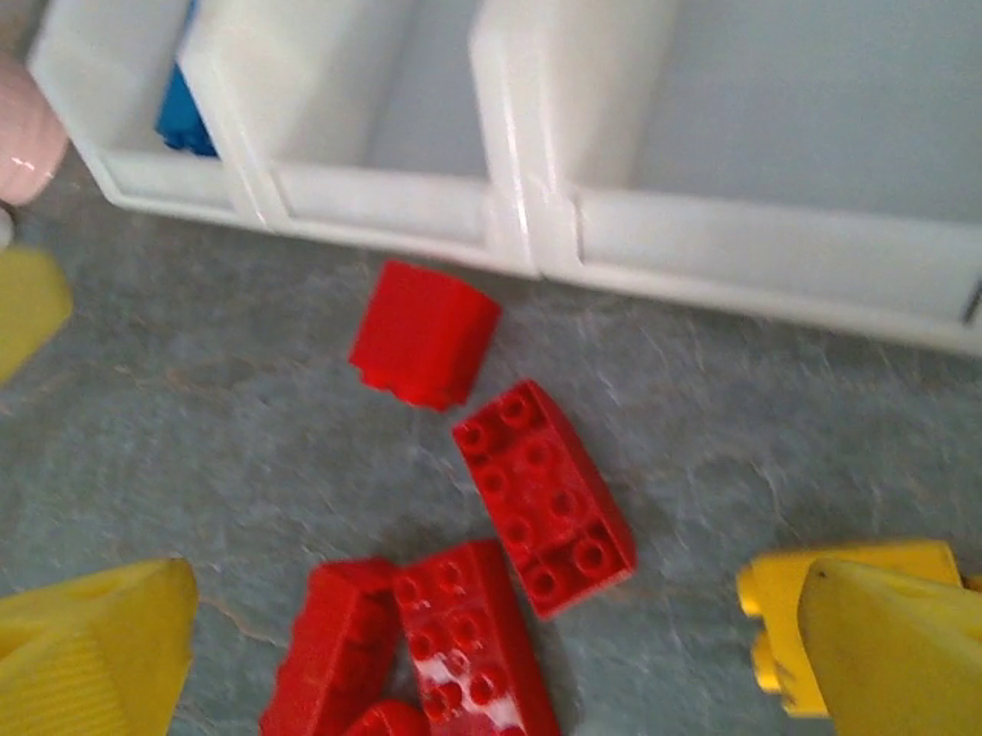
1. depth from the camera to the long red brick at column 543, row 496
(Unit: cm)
17.4 cm
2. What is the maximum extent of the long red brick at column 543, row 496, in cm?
6.2 cm
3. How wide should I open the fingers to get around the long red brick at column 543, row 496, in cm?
3.5 cm
